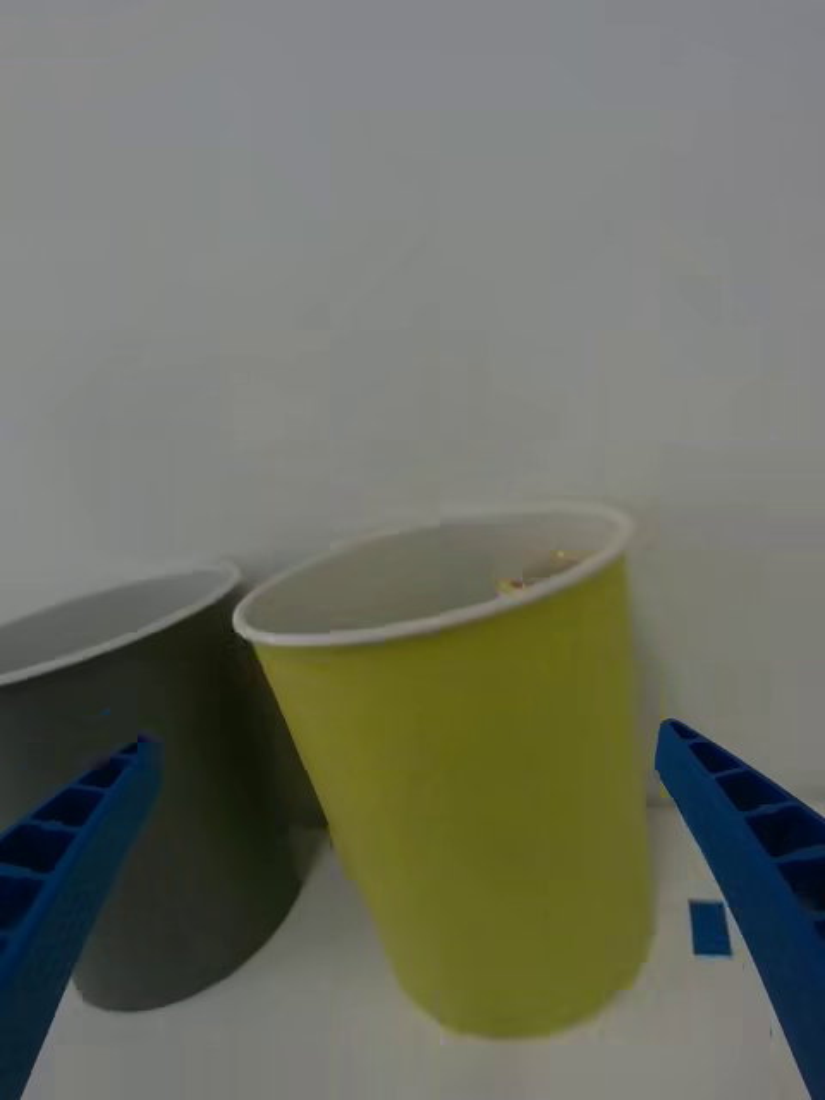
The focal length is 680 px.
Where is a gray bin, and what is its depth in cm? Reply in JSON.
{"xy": [213, 868], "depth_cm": 40.2}
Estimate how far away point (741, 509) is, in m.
0.401
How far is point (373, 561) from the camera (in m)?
0.453
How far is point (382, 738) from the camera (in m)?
0.287
